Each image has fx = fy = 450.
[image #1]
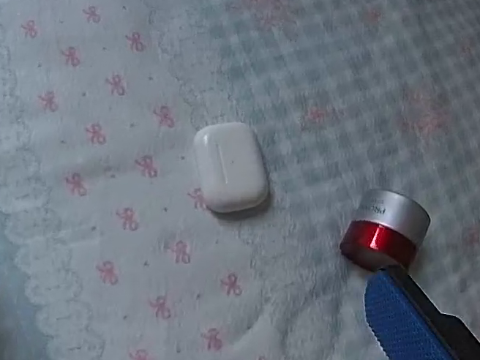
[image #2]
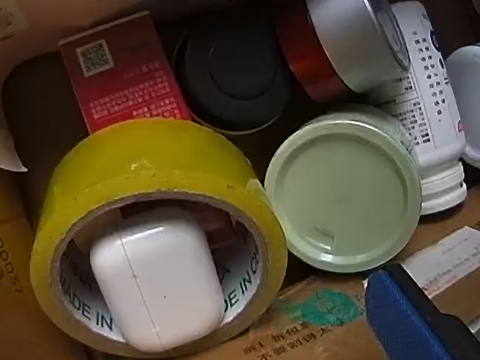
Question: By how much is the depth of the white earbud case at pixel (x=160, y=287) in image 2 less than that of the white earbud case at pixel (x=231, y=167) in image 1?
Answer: 132 millimeters

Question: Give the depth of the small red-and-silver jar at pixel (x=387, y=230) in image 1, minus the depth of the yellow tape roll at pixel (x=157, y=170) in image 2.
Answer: 113 millimeters

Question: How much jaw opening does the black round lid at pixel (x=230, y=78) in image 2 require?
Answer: 45 millimeters

